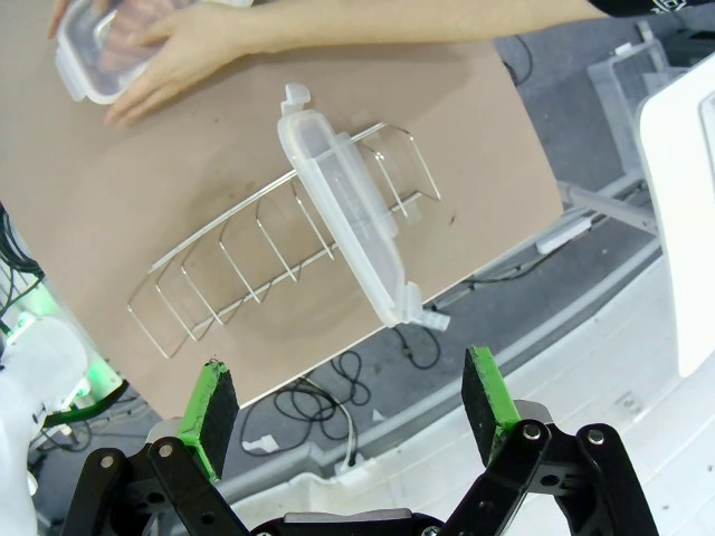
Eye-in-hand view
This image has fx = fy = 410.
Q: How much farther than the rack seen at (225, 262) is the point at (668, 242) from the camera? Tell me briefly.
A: 9.2 cm.
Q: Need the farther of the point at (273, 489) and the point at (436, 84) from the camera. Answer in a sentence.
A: My answer is the point at (273, 489).
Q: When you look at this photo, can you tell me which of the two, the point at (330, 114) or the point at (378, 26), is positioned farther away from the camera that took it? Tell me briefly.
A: The point at (330, 114), I'd say.
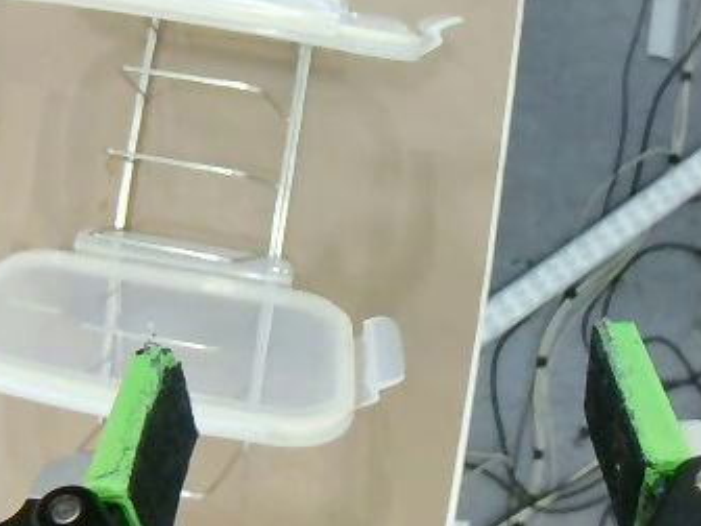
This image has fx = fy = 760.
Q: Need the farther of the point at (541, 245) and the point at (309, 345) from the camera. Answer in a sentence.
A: My answer is the point at (541, 245).
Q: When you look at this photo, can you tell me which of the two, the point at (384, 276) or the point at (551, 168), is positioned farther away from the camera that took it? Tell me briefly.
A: The point at (551, 168), I'd say.
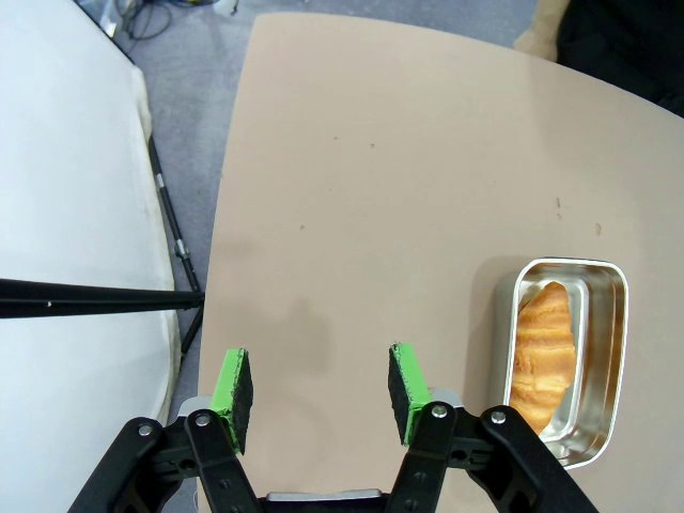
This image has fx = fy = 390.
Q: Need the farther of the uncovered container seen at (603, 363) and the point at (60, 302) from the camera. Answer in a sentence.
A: My answer is the point at (60, 302).
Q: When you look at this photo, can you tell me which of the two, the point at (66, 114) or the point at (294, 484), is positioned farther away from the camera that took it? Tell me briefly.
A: The point at (66, 114), I'd say.
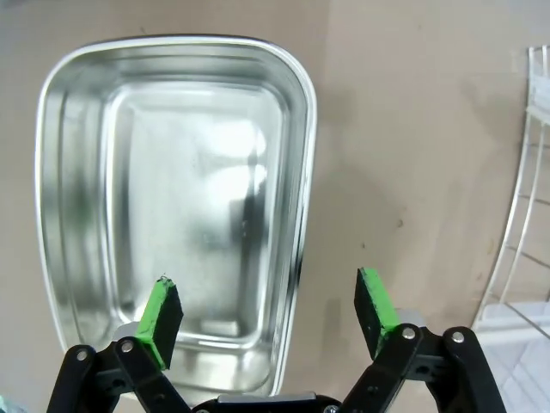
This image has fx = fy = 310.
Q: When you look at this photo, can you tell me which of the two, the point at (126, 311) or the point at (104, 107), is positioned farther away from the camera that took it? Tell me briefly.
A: The point at (126, 311), I'd say.
